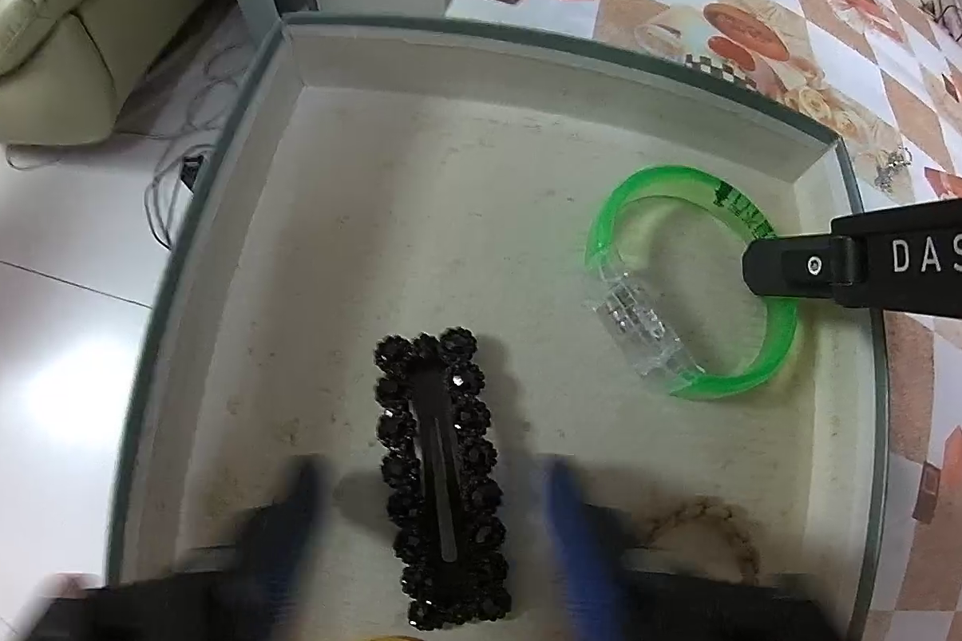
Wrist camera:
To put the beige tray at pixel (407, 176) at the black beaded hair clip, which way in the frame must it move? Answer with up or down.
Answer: Down
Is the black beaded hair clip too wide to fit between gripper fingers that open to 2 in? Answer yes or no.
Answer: No
